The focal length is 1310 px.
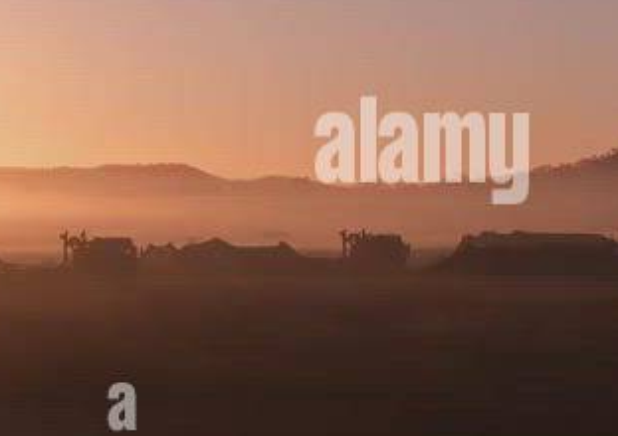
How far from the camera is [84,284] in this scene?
2980 inches

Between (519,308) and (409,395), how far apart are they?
3051 cm

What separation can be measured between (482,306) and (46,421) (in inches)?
1483

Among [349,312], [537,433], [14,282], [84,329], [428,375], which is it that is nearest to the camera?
[537,433]

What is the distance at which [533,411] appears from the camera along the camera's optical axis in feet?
78.8

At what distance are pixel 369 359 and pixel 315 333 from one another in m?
9.53

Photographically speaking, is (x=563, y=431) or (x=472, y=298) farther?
(x=472, y=298)

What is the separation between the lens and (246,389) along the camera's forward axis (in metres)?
28.1

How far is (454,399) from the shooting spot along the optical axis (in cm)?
2597

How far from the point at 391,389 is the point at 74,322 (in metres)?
23.7

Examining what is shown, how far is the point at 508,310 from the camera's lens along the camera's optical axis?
181ft

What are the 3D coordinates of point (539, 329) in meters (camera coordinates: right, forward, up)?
(7.85, 44.14, -3.81)

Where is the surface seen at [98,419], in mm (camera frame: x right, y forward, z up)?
(-3704, 23449, -3547)

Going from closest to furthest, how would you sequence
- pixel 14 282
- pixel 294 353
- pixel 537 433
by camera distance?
pixel 537 433
pixel 294 353
pixel 14 282

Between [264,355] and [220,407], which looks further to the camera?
[264,355]

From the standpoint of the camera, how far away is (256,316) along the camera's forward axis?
5407cm

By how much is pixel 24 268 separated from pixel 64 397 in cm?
5348

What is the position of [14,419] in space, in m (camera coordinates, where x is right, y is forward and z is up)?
(-5.18, 23.66, -3.56)

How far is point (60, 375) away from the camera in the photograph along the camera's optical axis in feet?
101

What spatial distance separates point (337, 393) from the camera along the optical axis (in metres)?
27.4

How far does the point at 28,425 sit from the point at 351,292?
1978 inches

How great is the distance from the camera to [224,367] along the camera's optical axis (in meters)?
32.9
